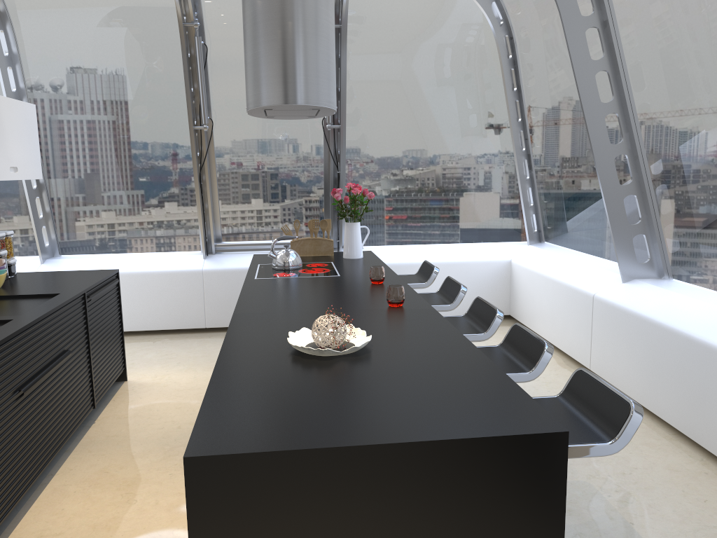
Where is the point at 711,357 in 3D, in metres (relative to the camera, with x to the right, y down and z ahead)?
(1.84, 0.46, 3.24)

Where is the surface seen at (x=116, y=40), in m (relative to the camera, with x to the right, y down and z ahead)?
(-2.14, -2.01, 5.48)

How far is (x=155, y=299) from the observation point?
19.5 feet

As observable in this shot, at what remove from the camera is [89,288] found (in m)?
3.87

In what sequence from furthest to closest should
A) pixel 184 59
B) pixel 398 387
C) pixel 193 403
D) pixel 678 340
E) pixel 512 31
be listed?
pixel 512 31, pixel 184 59, pixel 193 403, pixel 678 340, pixel 398 387

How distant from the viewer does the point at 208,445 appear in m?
1.61

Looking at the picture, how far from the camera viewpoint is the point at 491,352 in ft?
9.05

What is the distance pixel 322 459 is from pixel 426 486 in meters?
0.29

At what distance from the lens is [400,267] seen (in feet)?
20.2

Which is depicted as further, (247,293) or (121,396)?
(121,396)

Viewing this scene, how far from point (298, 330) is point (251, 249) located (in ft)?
12.7

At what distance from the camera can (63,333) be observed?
3.44 meters

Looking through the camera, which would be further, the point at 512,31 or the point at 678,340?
the point at 512,31

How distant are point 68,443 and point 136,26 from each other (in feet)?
11.9

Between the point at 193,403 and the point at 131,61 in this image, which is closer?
the point at 193,403

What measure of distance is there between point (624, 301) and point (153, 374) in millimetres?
3507

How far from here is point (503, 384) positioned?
2.03 metres

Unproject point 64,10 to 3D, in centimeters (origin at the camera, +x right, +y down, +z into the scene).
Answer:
(-250, -219, 528)

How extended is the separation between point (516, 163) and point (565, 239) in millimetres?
893

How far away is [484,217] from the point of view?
21.8ft

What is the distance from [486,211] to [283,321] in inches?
164

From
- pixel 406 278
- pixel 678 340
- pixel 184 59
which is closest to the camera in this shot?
pixel 678 340

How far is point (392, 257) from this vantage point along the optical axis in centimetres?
626
